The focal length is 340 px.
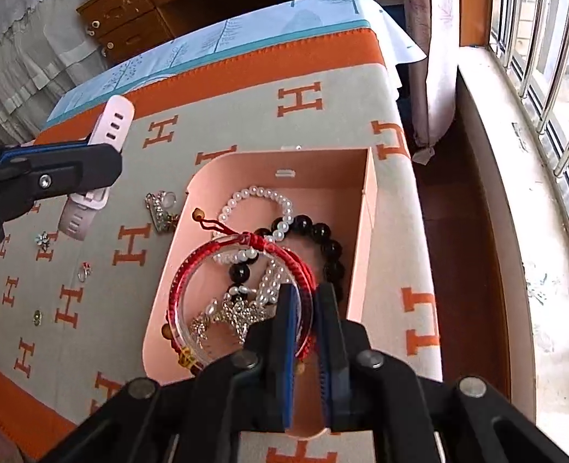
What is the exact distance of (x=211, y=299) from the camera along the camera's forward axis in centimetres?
24.3

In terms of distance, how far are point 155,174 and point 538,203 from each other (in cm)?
66.1

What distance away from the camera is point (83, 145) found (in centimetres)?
12.4

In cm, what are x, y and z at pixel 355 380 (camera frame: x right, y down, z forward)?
(1.7, 3.8, 7.7)

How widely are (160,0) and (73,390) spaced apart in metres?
1.258

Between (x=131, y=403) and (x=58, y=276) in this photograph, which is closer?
(x=131, y=403)

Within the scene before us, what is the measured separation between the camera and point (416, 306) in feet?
0.652

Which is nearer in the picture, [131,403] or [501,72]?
[131,403]

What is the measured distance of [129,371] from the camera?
24.5 cm

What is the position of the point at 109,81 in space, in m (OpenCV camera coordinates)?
(-0.336, -0.273, 0.522)

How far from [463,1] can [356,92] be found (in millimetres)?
677

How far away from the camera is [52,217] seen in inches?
15.09

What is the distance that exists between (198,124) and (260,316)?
0.238 metres

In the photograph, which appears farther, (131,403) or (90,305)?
(90,305)

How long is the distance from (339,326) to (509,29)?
0.851m

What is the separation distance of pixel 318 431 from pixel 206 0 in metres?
1.504

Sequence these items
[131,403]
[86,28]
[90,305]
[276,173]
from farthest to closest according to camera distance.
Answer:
1. [86,28]
2. [90,305]
3. [276,173]
4. [131,403]

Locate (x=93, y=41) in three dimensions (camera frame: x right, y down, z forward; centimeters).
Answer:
(-88.8, -83.6, 115.4)

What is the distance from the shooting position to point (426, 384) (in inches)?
2.81

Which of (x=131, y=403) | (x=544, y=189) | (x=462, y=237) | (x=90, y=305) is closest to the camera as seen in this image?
(x=131, y=403)

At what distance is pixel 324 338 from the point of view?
92 mm

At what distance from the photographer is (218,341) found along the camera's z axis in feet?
0.723

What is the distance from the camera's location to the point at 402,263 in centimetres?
21.4
